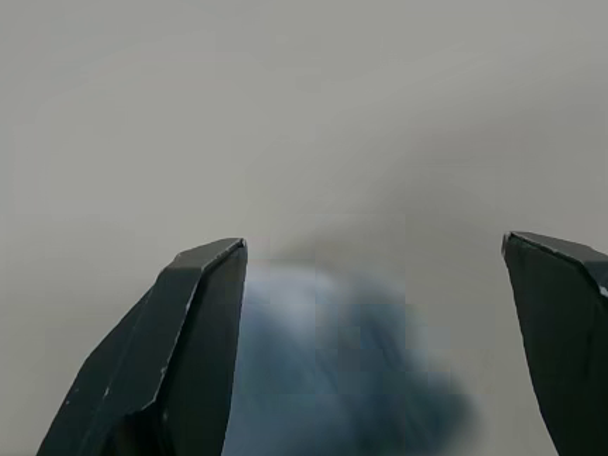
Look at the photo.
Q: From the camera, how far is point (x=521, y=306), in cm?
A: 9.8 cm
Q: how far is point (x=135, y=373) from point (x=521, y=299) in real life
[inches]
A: 2.6 in
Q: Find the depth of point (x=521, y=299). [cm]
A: 9.8 cm
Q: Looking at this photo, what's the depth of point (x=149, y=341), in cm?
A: 6.8 cm
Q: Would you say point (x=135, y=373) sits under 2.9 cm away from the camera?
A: no
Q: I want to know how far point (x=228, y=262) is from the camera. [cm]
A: 8.8 cm
